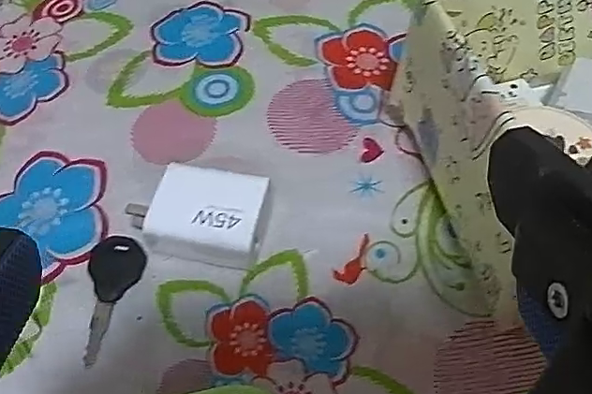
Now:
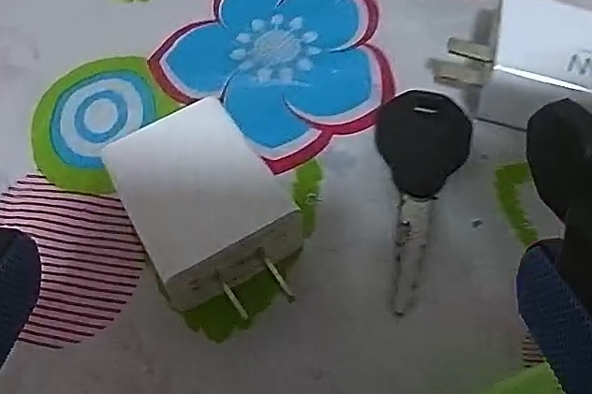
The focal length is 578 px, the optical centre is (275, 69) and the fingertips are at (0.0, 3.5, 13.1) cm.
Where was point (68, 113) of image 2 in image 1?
out of view
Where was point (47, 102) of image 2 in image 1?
out of view
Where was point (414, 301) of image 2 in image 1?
[93, 361]
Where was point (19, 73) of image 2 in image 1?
out of view
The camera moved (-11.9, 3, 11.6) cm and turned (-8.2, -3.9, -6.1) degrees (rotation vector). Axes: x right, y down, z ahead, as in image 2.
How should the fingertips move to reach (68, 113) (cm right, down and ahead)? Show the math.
Same point in image 1: out of view, so can't triangulate
Depth ≈ 19.2 cm
Right of the camera ≈ -7.2 cm
Down from the camera ≈ 1.5 cm
From the fingertips = (right, down, depth) - fingertips = (-7.2, 1.5, 19.2) - (0.0, 3.5, 13.1) = (-7.2, -2.0, 6.1) cm
If I closed now, would that point be between the fingertips? no
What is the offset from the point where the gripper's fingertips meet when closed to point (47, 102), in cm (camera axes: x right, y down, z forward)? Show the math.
Same point in image 1: out of view, so can't triangulate
Depth ≈ 19.6 cm
Right of the camera ≈ -8.2 cm
Down from the camera ≈ 1.2 cm
From the fingertips = (right, down, depth) - fingertips = (-8.2, 1.2, 19.6) - (0.0, 3.5, 13.1) = (-8.2, -2.3, 6.5) cm
If I closed now, would that point be between the fingertips? no
